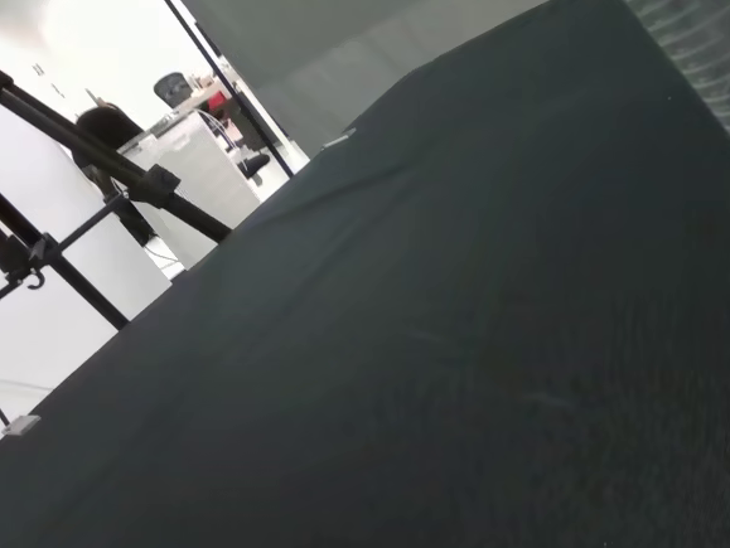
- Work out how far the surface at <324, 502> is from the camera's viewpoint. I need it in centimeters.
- 26.2 cm
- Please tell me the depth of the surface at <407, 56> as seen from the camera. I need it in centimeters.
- 206.4 cm
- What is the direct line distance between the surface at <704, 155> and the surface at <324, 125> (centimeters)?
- 218.4 cm
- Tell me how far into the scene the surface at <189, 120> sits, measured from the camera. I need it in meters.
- 2.908 m
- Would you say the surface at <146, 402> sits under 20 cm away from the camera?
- no
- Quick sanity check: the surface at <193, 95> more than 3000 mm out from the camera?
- yes
